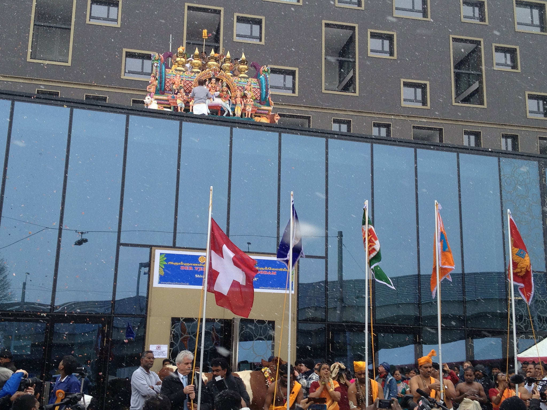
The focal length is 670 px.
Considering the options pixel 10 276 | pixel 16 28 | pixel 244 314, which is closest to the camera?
pixel 244 314

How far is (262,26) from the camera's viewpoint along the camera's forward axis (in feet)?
102

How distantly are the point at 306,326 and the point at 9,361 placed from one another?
32.9 ft

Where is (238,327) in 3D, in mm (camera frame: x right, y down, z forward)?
(-989, 3422, 18828)

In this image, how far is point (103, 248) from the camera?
18.4 meters

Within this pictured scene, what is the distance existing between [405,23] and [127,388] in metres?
22.9

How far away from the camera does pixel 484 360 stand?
20.8m

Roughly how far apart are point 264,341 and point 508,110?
2032 centimetres

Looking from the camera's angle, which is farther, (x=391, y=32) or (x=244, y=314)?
(x=391, y=32)

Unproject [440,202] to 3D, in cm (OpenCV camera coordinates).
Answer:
(542, -9, 2184)

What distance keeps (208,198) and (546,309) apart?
11439 millimetres

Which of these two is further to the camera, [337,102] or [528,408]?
[337,102]

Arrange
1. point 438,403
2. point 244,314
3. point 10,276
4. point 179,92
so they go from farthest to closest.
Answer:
1. point 179,92
2. point 10,276
3. point 244,314
4. point 438,403

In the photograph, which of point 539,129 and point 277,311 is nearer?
point 277,311

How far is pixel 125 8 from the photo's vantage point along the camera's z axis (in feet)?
98.4

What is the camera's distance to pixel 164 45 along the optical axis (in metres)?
30.2

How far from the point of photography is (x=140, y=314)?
59.8 ft

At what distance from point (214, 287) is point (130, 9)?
21623mm

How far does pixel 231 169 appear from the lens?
66.3ft

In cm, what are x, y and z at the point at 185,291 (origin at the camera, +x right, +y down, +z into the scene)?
(-243, 241, 1864)

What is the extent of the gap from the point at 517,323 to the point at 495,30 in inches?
710

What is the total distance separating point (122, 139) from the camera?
19.4 m

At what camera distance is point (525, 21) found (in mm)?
34562
